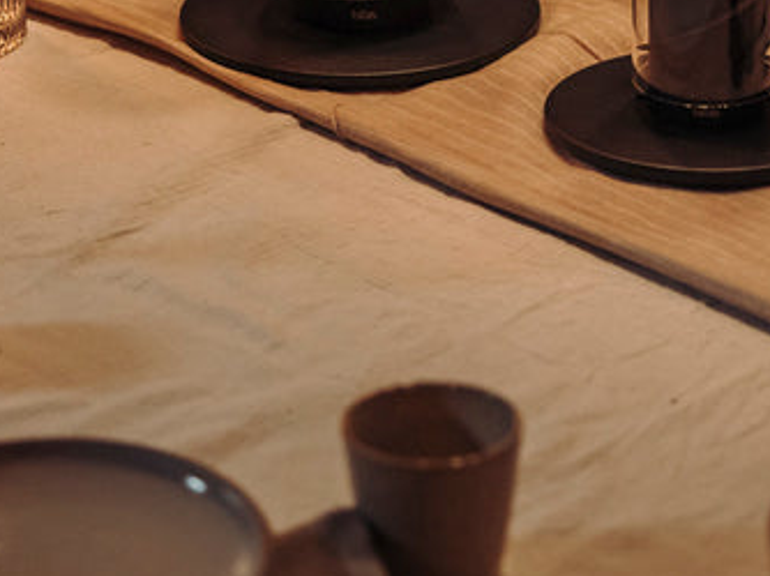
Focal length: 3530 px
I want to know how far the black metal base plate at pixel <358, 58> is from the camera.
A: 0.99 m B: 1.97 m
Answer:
B
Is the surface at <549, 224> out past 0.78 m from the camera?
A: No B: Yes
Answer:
B
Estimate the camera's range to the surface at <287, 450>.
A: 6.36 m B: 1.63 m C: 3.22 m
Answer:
B
